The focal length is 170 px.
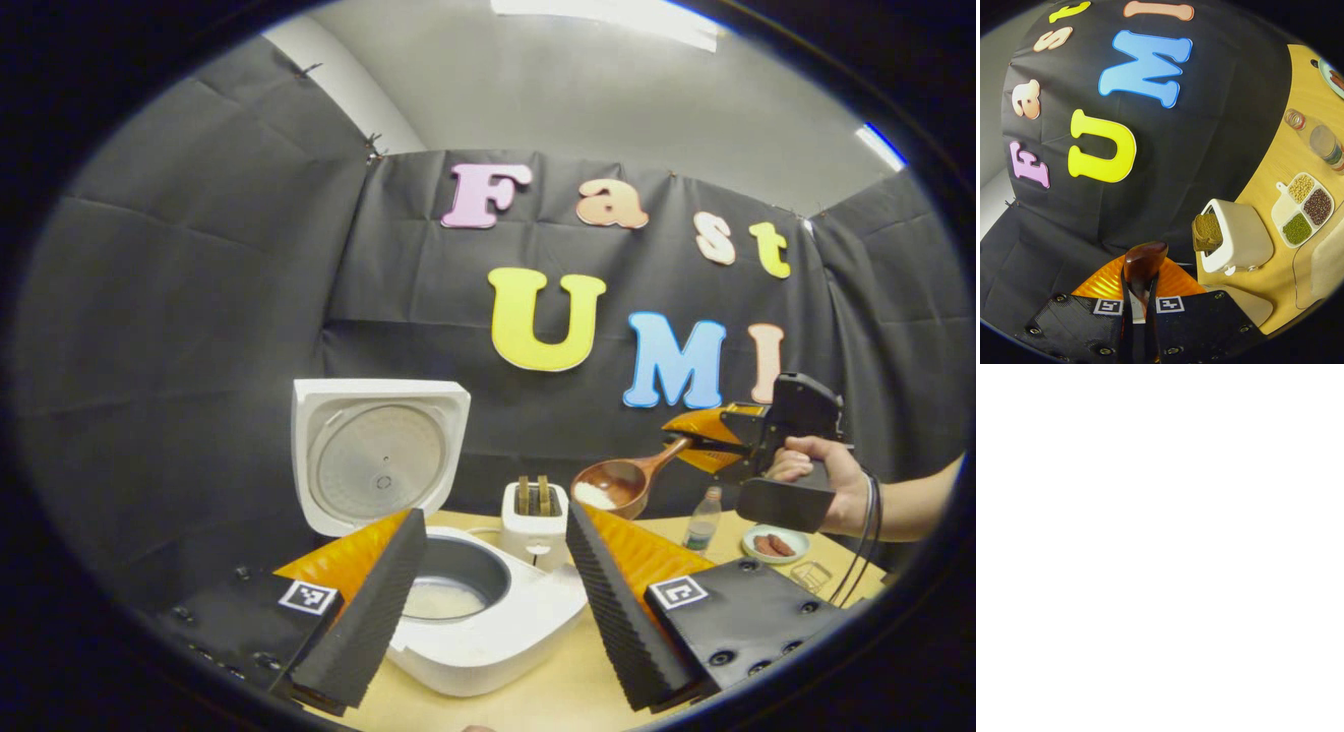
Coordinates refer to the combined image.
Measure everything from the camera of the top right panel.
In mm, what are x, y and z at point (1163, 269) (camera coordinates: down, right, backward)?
(73, 3, -104)

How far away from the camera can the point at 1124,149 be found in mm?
575

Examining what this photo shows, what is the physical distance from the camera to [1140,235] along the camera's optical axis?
0.782 meters

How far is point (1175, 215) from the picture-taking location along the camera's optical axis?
707 mm

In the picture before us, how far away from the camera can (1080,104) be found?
493 mm

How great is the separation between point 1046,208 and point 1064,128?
54.7 cm

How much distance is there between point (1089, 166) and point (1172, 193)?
0.368m

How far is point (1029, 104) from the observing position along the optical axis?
19.09 inches

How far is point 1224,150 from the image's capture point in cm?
53.5

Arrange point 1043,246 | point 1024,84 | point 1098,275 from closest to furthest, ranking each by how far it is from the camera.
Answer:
point 1098,275, point 1024,84, point 1043,246

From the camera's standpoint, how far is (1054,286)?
66.1 cm

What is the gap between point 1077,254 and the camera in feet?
2.317

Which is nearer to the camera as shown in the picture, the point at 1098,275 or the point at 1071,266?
the point at 1098,275

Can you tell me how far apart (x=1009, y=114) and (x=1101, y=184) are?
72.0 cm

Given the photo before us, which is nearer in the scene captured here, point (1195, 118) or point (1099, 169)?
point (1195, 118)

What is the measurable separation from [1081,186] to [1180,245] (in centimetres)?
58.8

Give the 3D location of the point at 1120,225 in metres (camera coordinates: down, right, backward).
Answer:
(0.246, -0.204, -0.765)
